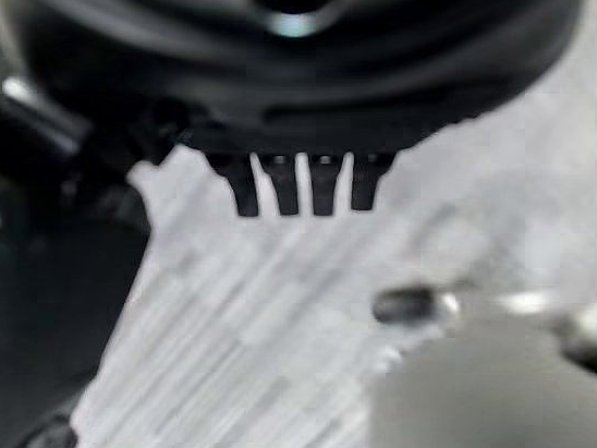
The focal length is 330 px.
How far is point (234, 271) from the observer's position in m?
0.649

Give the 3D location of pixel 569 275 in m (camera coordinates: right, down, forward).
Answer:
(0.446, 0.084, 0.520)

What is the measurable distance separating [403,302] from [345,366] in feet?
0.558

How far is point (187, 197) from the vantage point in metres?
0.654

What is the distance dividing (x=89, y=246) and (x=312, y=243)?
20.47 inches

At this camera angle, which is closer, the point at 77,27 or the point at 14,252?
the point at 77,27

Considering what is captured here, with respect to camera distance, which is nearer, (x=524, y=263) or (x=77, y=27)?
(x=77, y=27)

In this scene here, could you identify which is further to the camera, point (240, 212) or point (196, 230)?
point (196, 230)

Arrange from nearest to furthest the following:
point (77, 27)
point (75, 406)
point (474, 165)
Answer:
1. point (77, 27)
2. point (75, 406)
3. point (474, 165)

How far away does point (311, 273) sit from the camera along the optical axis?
0.612 m

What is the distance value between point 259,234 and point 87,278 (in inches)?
20.96

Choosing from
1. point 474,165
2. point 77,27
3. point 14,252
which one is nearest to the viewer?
point 77,27

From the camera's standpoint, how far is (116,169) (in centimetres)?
8.3

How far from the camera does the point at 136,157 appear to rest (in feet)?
0.248

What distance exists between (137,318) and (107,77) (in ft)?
2.493

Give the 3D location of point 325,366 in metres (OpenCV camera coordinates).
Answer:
(0.052, 0.277, 0.634)

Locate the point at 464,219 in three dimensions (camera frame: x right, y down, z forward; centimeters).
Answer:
(28.7, -0.8, 55.3)

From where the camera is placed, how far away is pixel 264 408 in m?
0.675

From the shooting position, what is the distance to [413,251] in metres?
0.572

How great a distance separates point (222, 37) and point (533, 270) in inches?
25.29

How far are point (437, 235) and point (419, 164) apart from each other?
0.129 meters

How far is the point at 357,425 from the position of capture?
2.029 feet

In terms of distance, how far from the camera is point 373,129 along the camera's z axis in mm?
68
